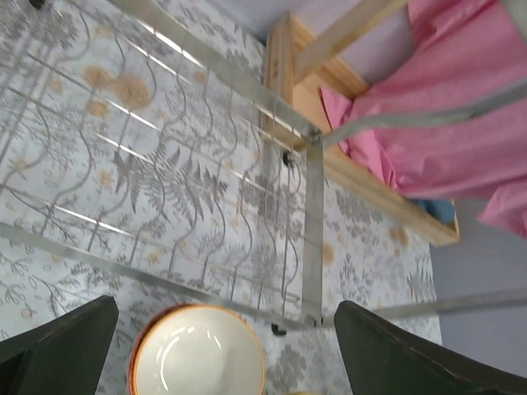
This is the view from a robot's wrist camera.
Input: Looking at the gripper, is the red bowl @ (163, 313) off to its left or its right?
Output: With the gripper as reference, the red bowl sits to the left.
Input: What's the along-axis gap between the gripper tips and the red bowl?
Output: The red bowl lies ahead of the gripper tips, along the gripper axis, by 6.6 centimeters.
